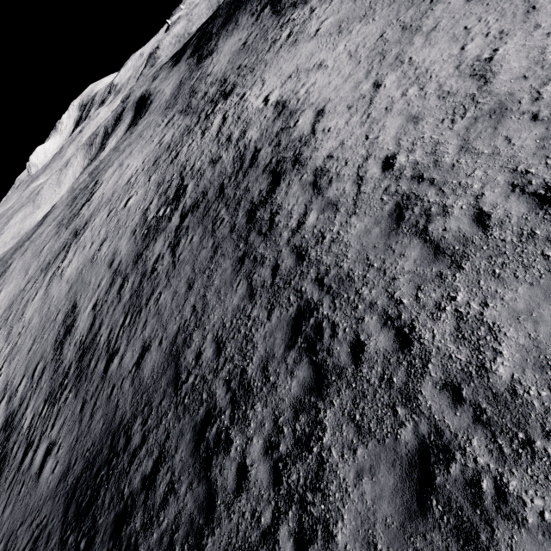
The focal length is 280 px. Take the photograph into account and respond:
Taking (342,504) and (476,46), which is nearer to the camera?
(342,504)

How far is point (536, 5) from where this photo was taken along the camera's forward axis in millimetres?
9336

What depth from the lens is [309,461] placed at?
5914 millimetres

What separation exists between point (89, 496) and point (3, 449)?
1265 cm

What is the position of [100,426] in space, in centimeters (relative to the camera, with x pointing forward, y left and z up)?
(1174, 747, -644)

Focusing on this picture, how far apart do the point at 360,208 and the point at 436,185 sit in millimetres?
2109

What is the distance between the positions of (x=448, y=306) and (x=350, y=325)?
2143 mm

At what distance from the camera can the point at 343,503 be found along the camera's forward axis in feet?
17.0

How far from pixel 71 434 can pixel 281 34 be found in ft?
116

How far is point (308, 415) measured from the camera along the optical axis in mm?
6395

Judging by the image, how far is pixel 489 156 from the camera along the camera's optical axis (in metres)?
7.07

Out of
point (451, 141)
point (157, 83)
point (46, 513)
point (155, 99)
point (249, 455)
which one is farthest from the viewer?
point (157, 83)

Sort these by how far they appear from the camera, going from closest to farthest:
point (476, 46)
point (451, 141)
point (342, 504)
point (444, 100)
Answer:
1. point (342, 504)
2. point (451, 141)
3. point (444, 100)
4. point (476, 46)

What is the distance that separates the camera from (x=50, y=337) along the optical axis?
66.9 ft

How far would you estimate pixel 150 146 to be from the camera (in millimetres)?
33656

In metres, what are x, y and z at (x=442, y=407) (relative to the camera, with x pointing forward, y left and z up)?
(4.98, -3.02, -2.39)

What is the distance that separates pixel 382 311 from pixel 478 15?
13228 millimetres

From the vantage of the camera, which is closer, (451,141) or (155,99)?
(451,141)

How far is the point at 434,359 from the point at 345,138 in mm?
9258

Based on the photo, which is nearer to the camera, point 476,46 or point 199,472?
point 199,472

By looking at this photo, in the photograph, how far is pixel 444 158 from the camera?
782 cm

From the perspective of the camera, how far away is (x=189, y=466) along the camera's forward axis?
25.5ft

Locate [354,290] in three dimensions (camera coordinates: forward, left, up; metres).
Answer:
(7.25, -2.07, -0.40)
